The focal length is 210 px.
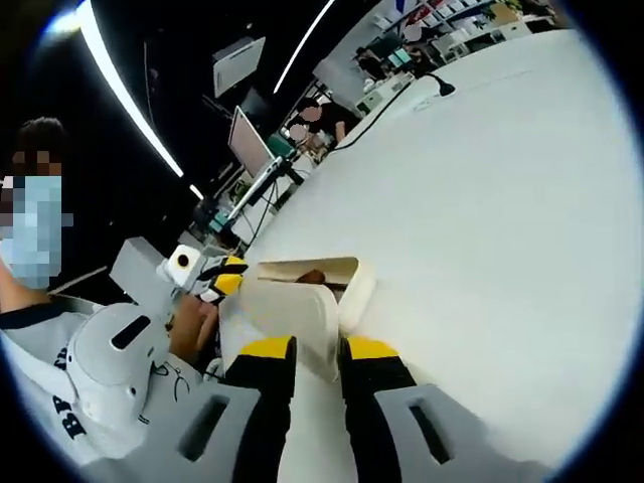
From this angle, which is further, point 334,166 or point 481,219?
point 334,166

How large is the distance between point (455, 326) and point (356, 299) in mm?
66

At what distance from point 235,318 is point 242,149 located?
717 millimetres

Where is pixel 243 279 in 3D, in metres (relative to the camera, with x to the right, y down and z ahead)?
(-0.111, 0.055, 0.290)

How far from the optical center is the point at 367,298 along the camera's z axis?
135 mm

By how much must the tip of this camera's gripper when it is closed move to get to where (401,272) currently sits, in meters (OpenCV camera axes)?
(0.043, -0.035, 0.003)

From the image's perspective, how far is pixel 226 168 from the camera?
5.180 m

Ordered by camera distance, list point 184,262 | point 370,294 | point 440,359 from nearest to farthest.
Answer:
point 440,359 → point 370,294 → point 184,262

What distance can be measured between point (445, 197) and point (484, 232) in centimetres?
5.5

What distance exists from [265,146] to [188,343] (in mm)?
590

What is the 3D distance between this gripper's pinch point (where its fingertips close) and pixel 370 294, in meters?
0.032

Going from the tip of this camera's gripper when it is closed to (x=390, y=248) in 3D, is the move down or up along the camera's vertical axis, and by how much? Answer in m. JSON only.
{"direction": "up", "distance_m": 0.050}

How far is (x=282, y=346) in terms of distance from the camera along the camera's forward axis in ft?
0.300

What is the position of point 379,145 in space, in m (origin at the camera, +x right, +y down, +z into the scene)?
(0.116, -0.184, 0.368)

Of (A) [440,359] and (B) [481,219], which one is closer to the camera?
(A) [440,359]

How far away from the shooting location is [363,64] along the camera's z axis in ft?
10.119

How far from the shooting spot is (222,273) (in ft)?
1.119

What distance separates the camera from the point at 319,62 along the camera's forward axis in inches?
152.31

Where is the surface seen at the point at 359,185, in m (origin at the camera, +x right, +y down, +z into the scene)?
(0.058, -0.080, 0.298)

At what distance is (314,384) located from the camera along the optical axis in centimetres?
11.4

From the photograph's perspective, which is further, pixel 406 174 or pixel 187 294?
pixel 187 294

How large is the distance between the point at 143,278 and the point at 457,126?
16.302 feet

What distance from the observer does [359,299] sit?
0.133m

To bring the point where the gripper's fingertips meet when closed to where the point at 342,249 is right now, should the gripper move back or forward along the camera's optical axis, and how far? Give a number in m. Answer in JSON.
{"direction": "forward", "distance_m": 0.085}

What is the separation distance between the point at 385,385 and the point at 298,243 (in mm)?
276

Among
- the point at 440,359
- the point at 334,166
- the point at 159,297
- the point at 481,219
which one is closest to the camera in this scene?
the point at 440,359

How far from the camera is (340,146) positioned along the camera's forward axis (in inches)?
28.12
